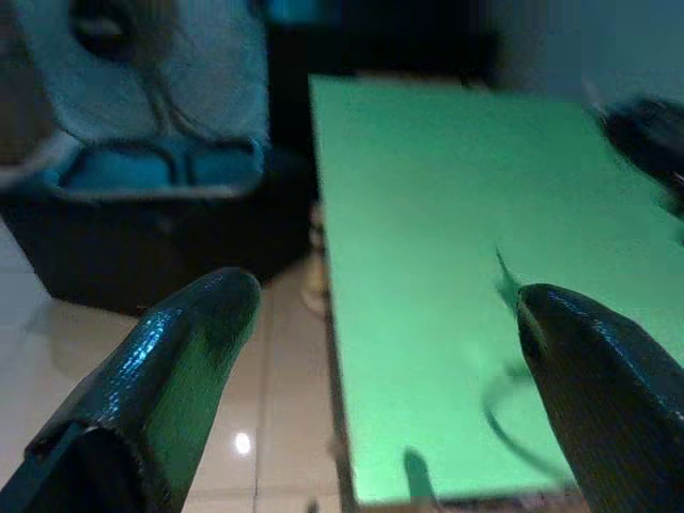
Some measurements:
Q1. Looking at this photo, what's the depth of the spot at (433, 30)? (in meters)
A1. I'd estimate 0.897 meters.

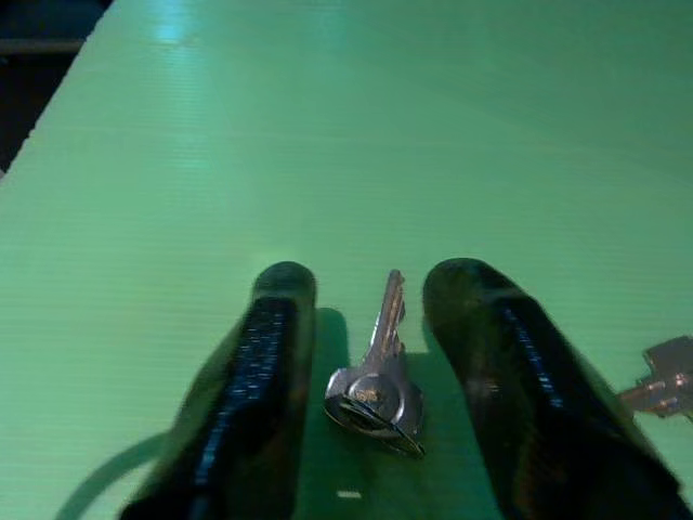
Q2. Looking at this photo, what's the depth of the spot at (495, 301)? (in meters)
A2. I'd estimate 0.077 meters.

